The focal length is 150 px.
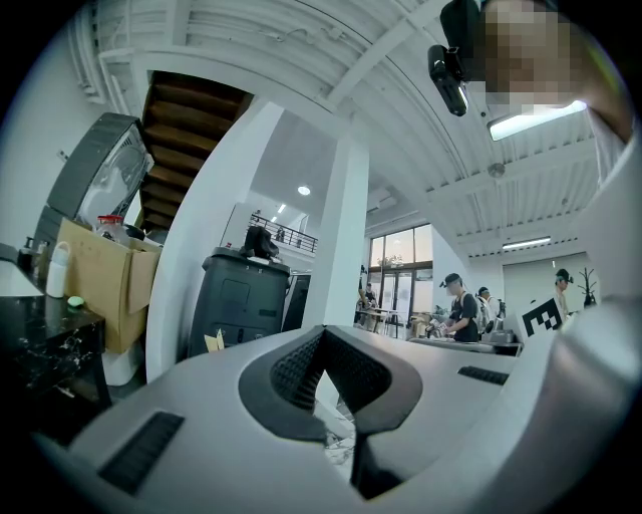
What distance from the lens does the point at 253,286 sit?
0.851 metres

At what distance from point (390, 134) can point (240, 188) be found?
6.713ft

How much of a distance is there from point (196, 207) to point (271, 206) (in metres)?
6.571

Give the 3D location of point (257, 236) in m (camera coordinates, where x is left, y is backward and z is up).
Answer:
(0.433, -0.934, 0.113)

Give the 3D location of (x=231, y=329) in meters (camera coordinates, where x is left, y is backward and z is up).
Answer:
(0.530, -0.735, -0.437)

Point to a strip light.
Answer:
(532,118)

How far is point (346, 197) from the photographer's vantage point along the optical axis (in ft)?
3.050

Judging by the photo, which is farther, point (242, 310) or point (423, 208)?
point (423, 208)

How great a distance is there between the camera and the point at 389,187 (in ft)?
17.645

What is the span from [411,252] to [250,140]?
654.2 cm

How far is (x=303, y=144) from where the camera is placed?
4.388 metres

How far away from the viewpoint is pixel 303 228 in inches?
296.35

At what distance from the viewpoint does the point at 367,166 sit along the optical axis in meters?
1.132

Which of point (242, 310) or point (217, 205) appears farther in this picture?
point (217, 205)

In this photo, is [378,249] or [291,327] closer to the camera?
[291,327]

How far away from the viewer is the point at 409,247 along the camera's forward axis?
600.7 cm

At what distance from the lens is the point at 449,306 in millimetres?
3926

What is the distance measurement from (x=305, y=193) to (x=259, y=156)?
417.6 cm
